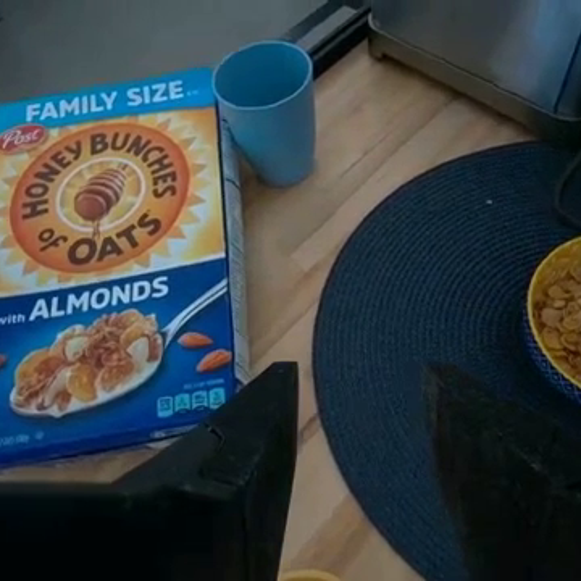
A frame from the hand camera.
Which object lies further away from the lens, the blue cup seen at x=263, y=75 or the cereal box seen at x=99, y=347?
I think the blue cup.
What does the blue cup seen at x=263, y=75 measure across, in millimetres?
It measures about 72 mm.
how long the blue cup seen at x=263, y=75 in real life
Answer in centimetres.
Approximately 11 cm.
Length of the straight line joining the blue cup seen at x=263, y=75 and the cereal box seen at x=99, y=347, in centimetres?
Looks like 25 cm.
